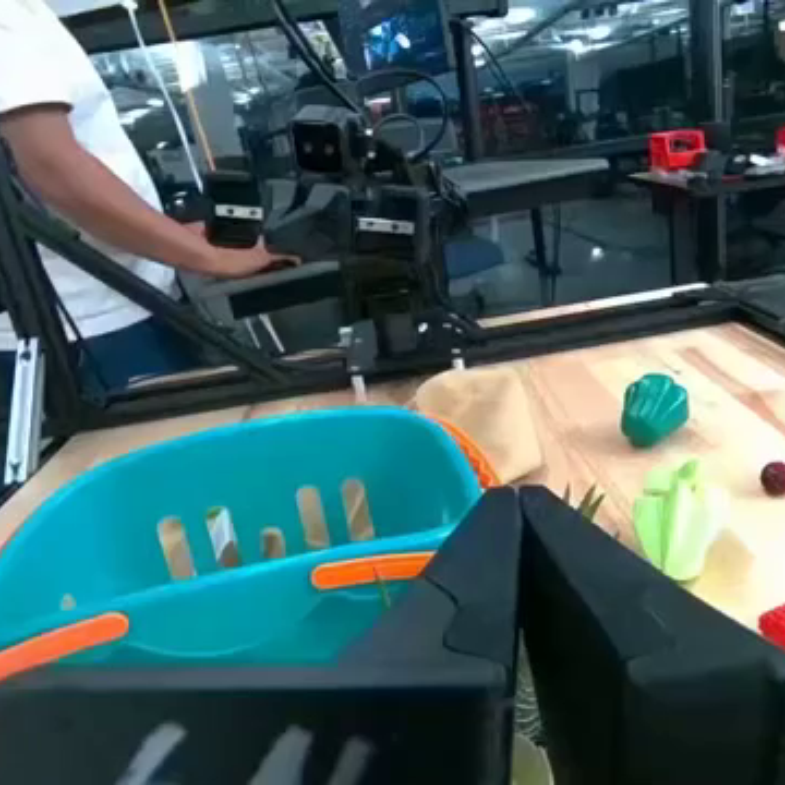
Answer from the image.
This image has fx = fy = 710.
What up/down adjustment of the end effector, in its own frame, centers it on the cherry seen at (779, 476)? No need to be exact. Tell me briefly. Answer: Go 15 centimetres down.
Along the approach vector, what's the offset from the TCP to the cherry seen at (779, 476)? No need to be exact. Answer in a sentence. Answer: The along-axis distance from the fingertips to the cherry seen at (779, 476) works out to 30 centimetres.
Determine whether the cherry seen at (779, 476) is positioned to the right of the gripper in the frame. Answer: yes
